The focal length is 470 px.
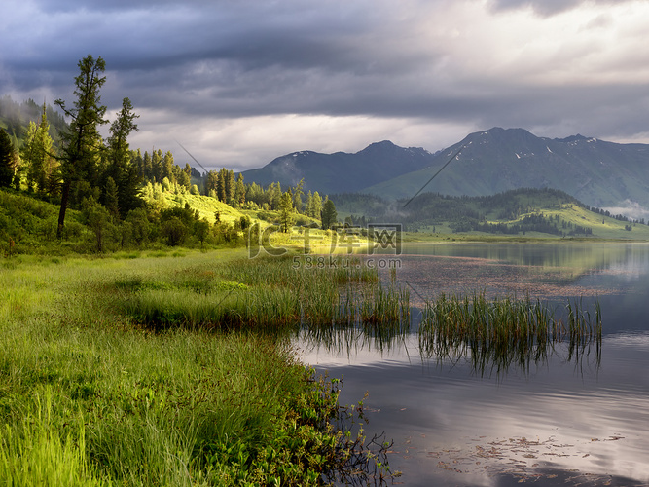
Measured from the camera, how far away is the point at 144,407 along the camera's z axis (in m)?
7.06

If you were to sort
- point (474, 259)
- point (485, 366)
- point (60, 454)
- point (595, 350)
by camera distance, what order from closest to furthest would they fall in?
1. point (60, 454)
2. point (485, 366)
3. point (595, 350)
4. point (474, 259)

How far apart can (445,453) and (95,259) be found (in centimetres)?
3477

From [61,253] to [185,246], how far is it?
72.5 ft

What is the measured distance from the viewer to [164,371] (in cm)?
909

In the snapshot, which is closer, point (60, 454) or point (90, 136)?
point (60, 454)

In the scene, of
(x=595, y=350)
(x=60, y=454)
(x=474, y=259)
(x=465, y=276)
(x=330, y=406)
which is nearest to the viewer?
(x=60, y=454)

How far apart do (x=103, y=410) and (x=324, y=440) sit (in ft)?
12.4

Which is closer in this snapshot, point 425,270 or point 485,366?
point 485,366

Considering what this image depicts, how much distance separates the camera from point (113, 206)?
70.8 meters

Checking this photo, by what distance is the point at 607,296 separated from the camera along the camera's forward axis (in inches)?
1372

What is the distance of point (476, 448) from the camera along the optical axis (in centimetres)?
893

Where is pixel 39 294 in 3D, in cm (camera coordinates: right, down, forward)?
(-1031, 185, 1680)

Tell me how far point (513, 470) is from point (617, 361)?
10850 mm

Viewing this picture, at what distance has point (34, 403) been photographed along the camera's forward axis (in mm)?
7036

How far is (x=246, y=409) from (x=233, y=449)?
0.76 meters

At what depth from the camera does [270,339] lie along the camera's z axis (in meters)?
15.5

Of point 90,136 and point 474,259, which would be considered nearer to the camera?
point 90,136

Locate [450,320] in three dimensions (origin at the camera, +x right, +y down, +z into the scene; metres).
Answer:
(4.73, 2.92, 17.55)

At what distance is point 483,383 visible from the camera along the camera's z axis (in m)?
13.2

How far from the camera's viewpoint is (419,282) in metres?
38.3

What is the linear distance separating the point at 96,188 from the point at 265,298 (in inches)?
2256

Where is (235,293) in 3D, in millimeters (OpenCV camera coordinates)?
(-3869, 2196, 20315)
